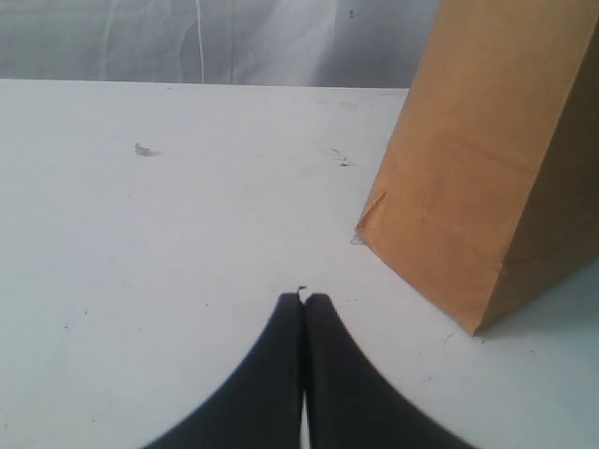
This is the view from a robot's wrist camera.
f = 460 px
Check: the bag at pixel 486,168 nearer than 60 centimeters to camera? yes
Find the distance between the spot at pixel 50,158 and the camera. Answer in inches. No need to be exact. about 19 inches
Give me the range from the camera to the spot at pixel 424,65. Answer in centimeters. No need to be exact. about 33 centimeters
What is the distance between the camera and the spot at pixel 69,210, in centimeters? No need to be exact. about 41 centimeters
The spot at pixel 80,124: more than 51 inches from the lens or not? no
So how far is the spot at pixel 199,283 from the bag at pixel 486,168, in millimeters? about 221 millimeters
